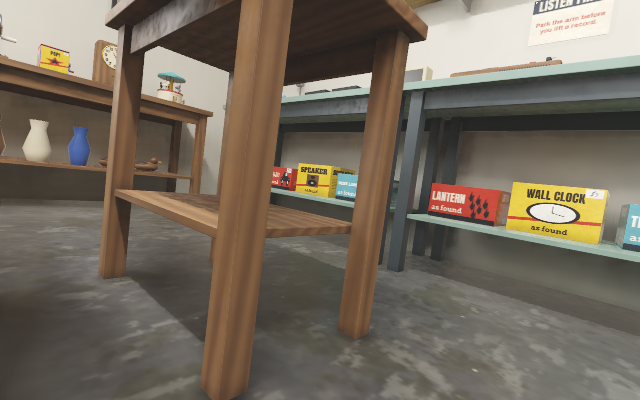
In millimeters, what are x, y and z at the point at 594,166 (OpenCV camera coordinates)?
(1278, -156, 1490)

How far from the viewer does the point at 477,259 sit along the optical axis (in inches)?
71.46

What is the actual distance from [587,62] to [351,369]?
1193 millimetres

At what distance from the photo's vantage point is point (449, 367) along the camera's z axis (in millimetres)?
730

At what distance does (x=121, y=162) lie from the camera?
38.22 inches

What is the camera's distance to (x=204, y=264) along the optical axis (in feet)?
4.115

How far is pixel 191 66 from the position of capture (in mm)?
2876

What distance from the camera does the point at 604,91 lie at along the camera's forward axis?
3.432 ft

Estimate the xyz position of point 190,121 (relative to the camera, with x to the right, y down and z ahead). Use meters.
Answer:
(-0.978, -0.593, 2.417)

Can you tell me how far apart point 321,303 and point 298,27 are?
79.4cm

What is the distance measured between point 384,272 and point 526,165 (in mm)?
956

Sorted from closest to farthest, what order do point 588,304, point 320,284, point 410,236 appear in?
point 320,284 < point 588,304 < point 410,236

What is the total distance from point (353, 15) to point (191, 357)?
81.1 cm

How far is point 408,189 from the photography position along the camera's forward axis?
1478 millimetres

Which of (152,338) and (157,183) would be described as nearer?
(152,338)

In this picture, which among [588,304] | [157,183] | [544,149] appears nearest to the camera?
[588,304]

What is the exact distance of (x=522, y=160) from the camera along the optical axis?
5.530 ft

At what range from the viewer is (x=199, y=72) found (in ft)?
9.632

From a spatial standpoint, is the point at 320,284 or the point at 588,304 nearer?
the point at 320,284

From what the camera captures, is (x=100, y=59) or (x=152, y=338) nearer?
(x=152, y=338)

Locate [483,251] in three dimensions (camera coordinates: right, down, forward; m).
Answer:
(0.918, 0.289, 1.796)

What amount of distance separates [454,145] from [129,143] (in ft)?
5.283

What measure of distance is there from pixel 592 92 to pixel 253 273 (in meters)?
1.245
